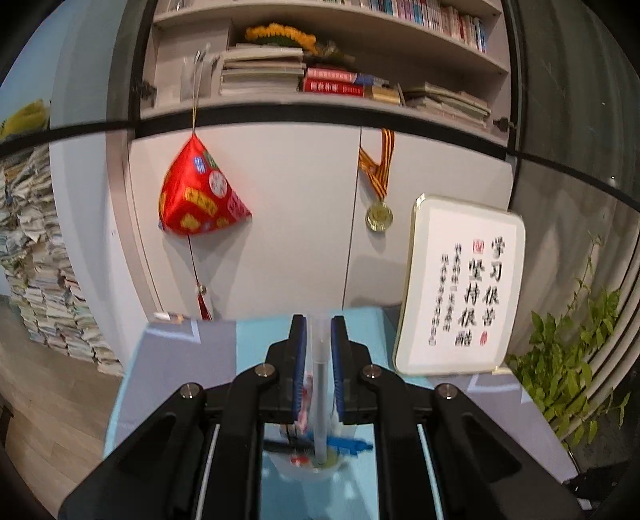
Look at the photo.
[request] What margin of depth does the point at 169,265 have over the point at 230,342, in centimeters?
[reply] Approx. 19.0cm
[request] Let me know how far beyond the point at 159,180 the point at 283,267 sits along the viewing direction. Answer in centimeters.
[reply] Approx. 16.0cm
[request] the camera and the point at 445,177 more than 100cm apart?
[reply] No
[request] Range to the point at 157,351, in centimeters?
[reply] Approx. 29.5cm
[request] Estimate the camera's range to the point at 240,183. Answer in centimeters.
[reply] Approx. 47.2cm
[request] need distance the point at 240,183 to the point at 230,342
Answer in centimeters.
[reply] Approx. 31.5cm
